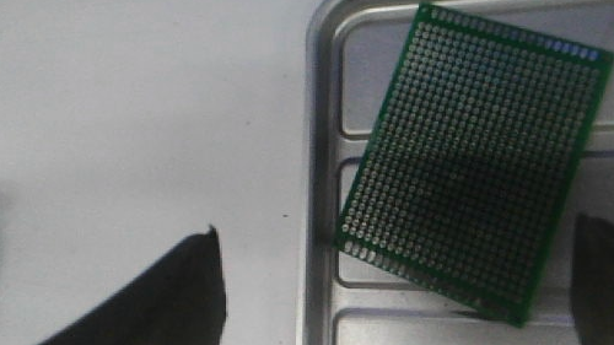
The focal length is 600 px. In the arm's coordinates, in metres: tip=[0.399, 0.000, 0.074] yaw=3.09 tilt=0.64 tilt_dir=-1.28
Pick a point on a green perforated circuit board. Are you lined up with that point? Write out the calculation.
Green perforated circuit board: pixel (453, 206)
Going straight down, the gripper lands at: (451, 266)
Gap right in the image ~ 0.001 m
Gap up in the image ~ 0.017 m
Image right, in the arm's axes = (cos(yaw), sin(yaw)) = (cos(3.09), sin(3.09)) = (-0.999, 0.052)
Image up, in the arm's axes = (-sin(yaw), cos(yaw)) = (-0.052, -0.999)
Move = gap right * image right + gap up * image up = 0.001 * (-0.999, 0.052) + 0.017 * (-0.052, -0.999) = (-0.002, -0.017) m
Target = tip + move = (0.399, 0.000) + (-0.002, -0.017) = (0.397, -0.017) m
Length of the move = sqrt((-0.002)**2 + (-0.017)**2) = 0.017 m
Lined up (within 0.02 m)? 0.017 < 0.02, so yes
